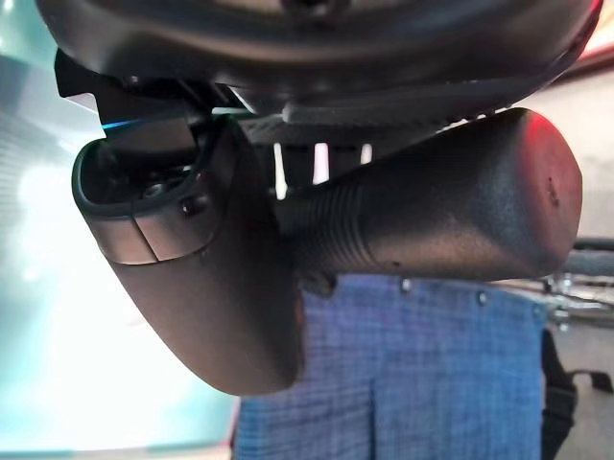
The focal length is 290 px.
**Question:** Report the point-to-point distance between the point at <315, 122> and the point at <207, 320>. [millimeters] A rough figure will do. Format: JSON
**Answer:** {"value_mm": 51}

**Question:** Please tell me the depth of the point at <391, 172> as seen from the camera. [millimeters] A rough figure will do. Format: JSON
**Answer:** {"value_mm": 66}

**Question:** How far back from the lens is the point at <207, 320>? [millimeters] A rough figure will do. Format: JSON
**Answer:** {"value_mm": 68}

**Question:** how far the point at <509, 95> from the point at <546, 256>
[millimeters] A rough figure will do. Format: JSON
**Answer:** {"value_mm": 31}

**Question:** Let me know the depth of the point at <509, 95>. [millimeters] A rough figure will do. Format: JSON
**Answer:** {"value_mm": 53}

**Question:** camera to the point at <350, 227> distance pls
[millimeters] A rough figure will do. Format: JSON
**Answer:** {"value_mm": 68}

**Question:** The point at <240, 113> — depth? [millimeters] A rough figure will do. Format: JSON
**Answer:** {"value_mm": 71}

